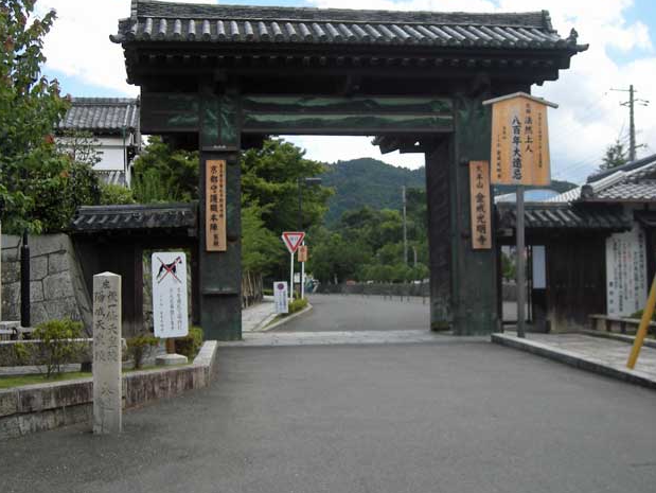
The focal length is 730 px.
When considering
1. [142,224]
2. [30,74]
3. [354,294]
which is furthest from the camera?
[354,294]

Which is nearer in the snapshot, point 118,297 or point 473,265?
point 118,297

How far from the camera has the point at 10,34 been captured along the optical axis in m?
6.59

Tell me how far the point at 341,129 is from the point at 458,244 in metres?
3.60

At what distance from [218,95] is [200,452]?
1038 centimetres

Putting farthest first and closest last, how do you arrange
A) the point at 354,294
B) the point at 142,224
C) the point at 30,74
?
the point at 354,294
the point at 142,224
the point at 30,74

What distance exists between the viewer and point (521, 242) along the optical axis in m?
14.8

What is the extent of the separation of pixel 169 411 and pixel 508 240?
10913 mm

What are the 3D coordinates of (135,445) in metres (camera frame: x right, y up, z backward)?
(-1.79, -1.84, -6.76)

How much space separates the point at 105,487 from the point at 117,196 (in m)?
15.8

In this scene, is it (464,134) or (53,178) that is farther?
(464,134)

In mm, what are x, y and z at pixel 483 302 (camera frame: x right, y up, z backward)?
(3460, -1247, -16197)

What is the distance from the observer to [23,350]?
8.74 m

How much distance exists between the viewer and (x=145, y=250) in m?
18.4

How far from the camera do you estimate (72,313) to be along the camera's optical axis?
609 inches

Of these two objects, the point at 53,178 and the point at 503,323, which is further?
the point at 503,323

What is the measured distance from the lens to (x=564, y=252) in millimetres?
17229

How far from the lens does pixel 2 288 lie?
15183mm

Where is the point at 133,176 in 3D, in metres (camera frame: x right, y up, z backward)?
(-9.57, 3.43, -36.02)

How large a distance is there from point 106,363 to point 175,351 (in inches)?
140

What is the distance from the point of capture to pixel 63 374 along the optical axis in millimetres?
8736

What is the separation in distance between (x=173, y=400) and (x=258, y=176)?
29.4 meters

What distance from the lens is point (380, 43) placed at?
15.0 m
